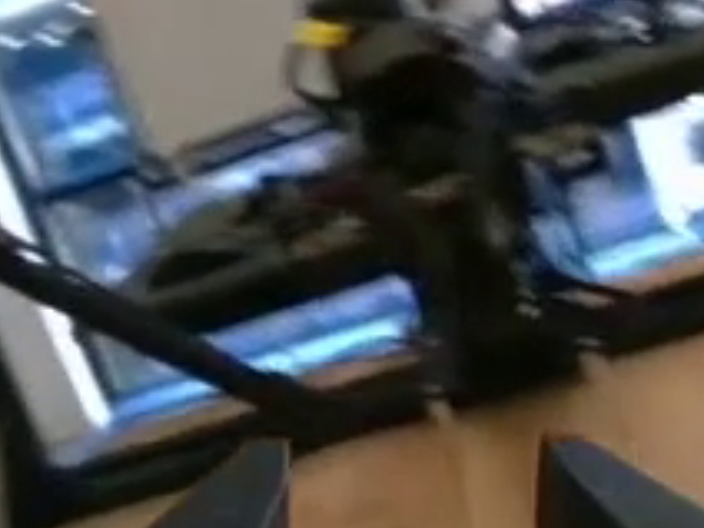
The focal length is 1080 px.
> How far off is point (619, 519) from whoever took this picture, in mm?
Around 84 mm.
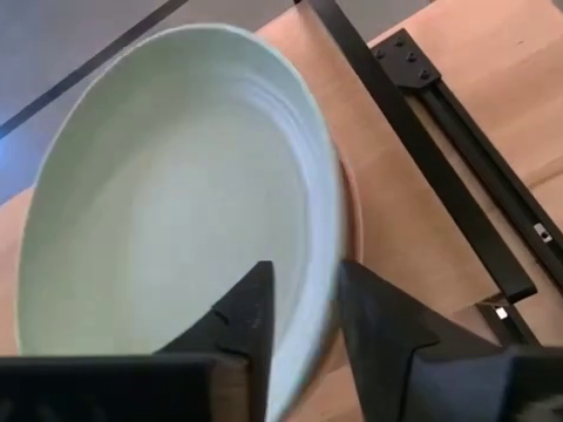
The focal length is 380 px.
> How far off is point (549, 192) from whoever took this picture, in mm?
Around 300 mm.
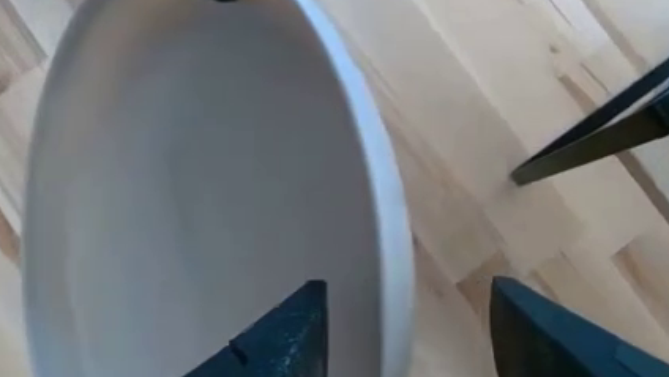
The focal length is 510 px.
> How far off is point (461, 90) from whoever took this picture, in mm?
Around 338 mm.
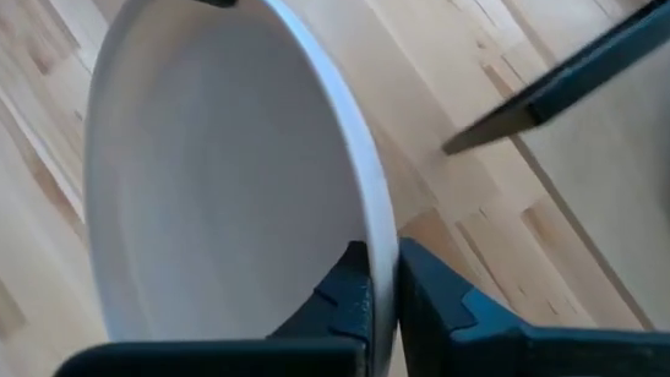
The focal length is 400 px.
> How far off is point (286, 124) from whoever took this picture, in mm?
Around 125 mm.
